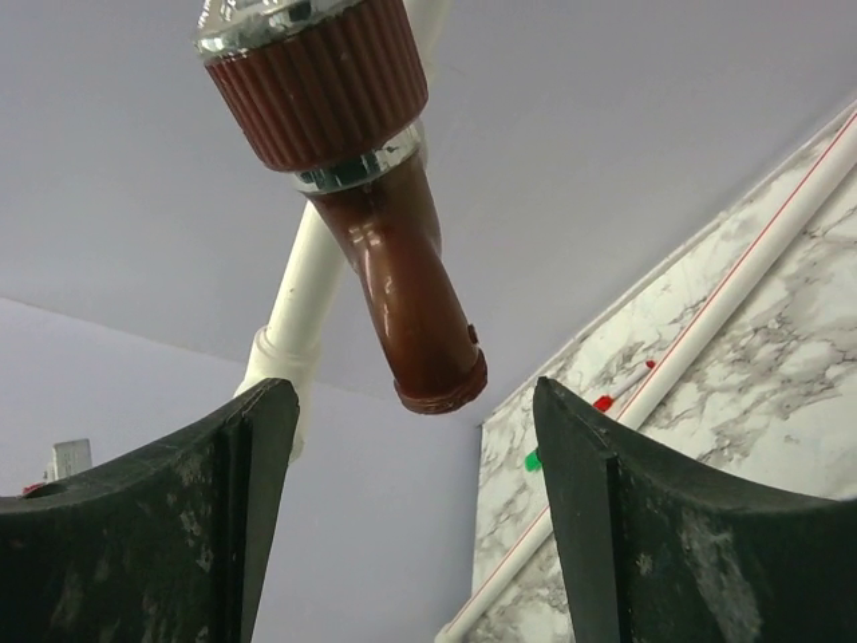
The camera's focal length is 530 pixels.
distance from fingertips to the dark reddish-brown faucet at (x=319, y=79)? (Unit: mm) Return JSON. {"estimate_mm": 89}
